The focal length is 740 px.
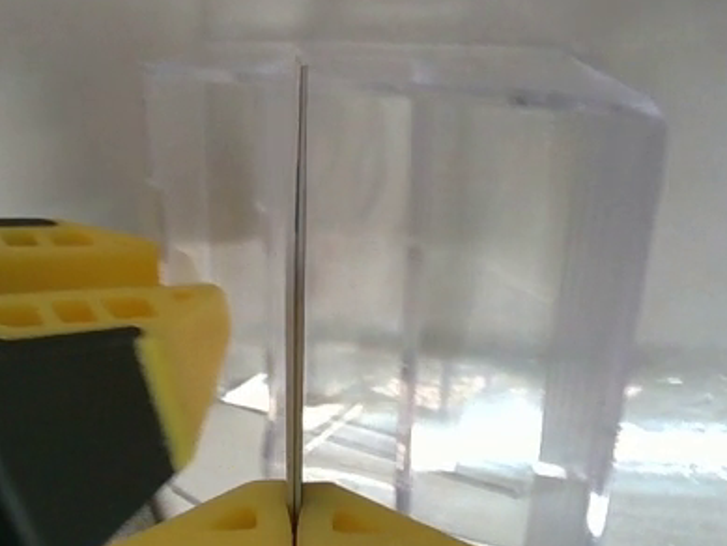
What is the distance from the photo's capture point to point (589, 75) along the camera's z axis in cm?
15.3

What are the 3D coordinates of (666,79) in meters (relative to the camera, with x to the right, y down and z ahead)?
(0.058, -0.038, 0.148)

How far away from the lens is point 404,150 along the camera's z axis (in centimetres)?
17.5

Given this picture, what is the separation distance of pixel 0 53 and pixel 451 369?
0.17 m

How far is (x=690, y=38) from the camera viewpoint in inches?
5.67

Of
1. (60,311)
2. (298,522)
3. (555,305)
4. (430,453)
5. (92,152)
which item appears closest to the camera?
(298,522)

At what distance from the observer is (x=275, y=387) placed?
21.5cm

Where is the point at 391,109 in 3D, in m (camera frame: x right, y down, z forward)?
(0.006, -0.038, 0.173)

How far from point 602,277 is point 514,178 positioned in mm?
29

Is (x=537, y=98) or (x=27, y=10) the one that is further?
(x=27, y=10)

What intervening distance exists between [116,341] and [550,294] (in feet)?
0.31

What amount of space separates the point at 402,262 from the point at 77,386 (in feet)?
0.28

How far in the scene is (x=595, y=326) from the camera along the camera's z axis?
16.9cm

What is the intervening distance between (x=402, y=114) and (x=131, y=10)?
0.278 feet

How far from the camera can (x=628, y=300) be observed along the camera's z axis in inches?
6.46

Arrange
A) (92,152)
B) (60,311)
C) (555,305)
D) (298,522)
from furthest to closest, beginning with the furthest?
(92,152), (555,305), (60,311), (298,522)

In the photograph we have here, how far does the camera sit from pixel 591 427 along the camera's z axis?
0.580ft

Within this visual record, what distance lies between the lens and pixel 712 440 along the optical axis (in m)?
0.17

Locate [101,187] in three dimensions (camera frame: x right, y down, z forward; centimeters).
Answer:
(-8.1, -2.6, 22.1)

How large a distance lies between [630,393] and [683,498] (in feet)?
0.09

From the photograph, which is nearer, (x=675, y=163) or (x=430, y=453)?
(x=675, y=163)

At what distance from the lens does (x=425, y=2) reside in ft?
0.53

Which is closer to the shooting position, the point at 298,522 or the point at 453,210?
the point at 298,522
